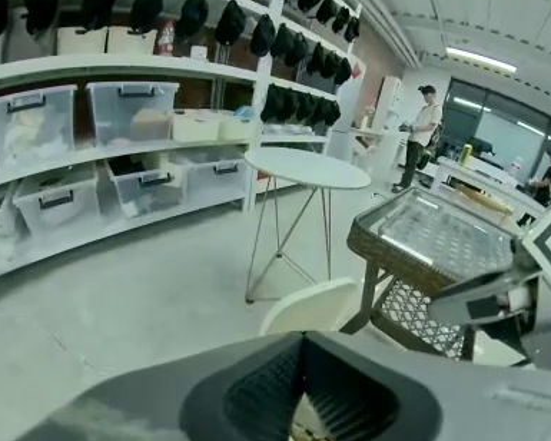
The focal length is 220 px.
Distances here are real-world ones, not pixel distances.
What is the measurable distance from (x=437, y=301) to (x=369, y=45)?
161.40 inches

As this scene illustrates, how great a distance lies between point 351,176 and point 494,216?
1.01 meters

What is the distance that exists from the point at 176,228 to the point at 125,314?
27.45 inches

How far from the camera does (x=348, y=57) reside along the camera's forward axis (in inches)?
66.68

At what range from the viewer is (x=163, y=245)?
1.26m

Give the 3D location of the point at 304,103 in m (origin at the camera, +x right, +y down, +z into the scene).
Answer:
(0.218, -0.948, 1.618)

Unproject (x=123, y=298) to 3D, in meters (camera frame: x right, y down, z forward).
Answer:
(-0.728, 0.364, 0.897)

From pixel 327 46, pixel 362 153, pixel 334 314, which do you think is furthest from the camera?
pixel 362 153

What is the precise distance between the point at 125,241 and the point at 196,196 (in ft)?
1.76

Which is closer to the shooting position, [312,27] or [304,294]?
[304,294]

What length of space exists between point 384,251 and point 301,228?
1240 millimetres

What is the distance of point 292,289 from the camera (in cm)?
110.1

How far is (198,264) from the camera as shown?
1179 mm

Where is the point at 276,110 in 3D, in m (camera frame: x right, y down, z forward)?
(0.000, -0.769, 1.426)

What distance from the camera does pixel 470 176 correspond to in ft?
3.13

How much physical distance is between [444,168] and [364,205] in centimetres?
119.2

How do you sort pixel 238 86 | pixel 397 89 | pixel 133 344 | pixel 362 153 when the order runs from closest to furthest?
pixel 133 344, pixel 238 86, pixel 362 153, pixel 397 89

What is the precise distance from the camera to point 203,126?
42.97 inches

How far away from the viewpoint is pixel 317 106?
172.3 cm

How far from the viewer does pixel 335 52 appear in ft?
5.11

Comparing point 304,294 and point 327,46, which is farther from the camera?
point 327,46

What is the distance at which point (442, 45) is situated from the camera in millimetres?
2607

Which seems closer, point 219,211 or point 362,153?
point 219,211
